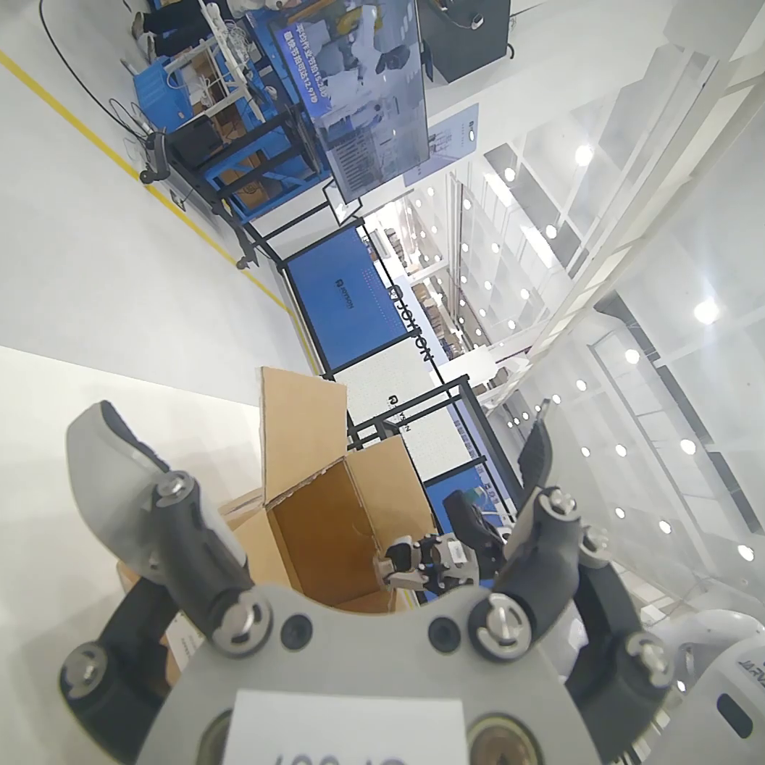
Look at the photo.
What is the position of the white sticker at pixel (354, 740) in cm, measured from the camera along the axes x right, y down, z forward?
Answer:
[-0.2, 5.0, 4.6]
What is the position of the blue sign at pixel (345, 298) in cm, measured from the camera along the axes x right, y down, z forward?
Answer:
[-27.9, -93.7, 365.0]
